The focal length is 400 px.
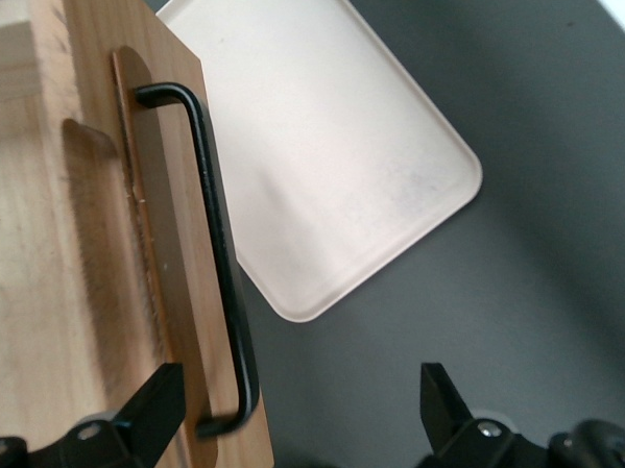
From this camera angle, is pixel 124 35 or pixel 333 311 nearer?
pixel 124 35

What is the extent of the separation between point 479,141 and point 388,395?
297 millimetres

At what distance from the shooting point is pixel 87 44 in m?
0.152

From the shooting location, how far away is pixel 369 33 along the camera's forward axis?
0.434 metres

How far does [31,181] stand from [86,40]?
0.129 meters

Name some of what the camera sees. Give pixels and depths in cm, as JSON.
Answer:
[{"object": "handle", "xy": [219, 264], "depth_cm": 16.7}]

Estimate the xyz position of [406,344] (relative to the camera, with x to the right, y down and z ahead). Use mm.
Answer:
(104, 123, 443)

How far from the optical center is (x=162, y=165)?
0.180 m

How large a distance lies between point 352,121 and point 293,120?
6.6 cm

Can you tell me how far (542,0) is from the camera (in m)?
0.405

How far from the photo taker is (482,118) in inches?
16.54

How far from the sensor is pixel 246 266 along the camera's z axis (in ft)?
1.543

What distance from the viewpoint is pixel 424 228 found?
435mm

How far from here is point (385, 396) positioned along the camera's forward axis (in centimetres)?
44.9

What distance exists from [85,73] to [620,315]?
0.499 m

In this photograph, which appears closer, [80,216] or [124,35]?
[80,216]

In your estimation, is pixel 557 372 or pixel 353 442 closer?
pixel 557 372

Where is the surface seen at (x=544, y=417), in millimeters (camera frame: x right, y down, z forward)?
(248, 197, 420)
